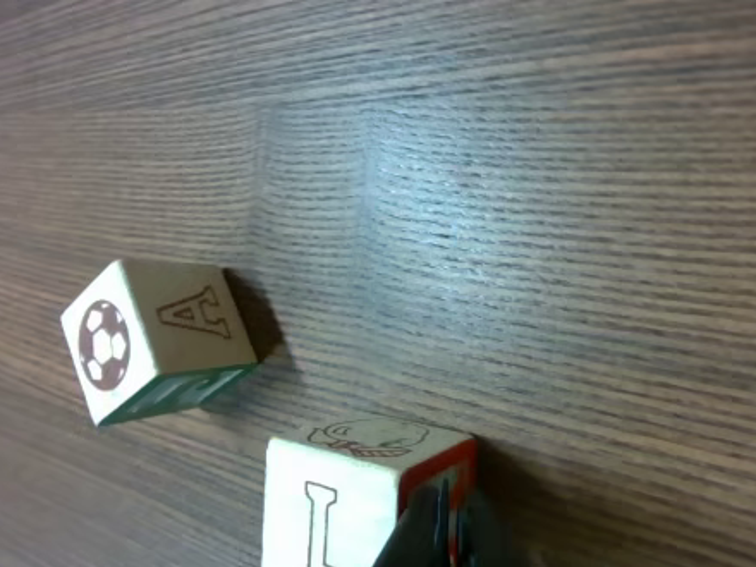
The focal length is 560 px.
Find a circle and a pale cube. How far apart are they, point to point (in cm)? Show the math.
Circle: pixel (103, 329), depth ~ 13.0 cm
Pale cube: pixel (160, 349), depth ~ 12.5 cm
Offset in the image plane ~ 1.7 cm
Depth offset = 13.0 - 12.5 = 0.5 cm
Straight-line distance = sqrt(offset in the image plane**2 + depth offset**2) = sqrt(1.7**2 + 0.5**2) = 1.8 cm
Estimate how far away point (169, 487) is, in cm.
16.7
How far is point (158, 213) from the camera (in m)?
0.169
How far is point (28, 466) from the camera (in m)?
0.206
